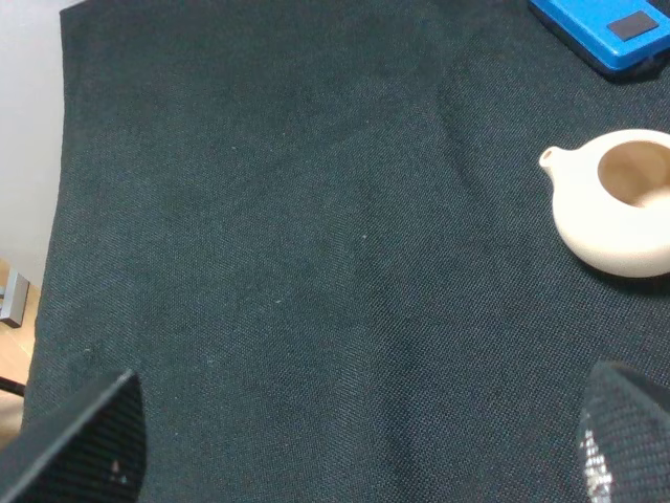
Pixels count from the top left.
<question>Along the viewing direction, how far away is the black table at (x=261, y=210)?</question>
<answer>43.5 cm</answer>
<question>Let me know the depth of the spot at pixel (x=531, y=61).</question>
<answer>47.1 cm</answer>
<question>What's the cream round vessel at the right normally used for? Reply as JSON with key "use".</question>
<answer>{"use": "holding and pouring liquid"}</answer>
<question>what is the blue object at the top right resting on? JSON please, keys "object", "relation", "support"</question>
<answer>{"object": "blue object", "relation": "on", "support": "dark cloth"}</answer>
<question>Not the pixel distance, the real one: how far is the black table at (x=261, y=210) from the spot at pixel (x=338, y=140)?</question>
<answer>7.7 cm</answer>
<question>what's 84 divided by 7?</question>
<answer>It's 12</answer>
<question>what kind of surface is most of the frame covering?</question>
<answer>Dark woven fabric</answer>
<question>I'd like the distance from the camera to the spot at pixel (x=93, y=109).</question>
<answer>51.4 cm</answer>
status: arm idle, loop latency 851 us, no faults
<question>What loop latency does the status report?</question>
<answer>The reported loop latency is 851 us.</answer>
